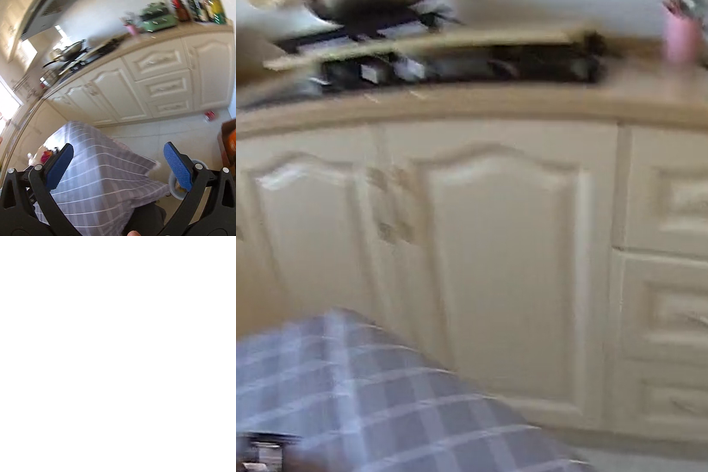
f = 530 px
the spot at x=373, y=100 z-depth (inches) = 35.0
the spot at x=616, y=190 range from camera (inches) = 31.8
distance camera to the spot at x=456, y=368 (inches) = 43.8
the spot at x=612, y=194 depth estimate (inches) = 32.0
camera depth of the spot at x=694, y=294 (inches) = 33.0
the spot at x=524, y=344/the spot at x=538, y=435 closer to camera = spot at x=538, y=435
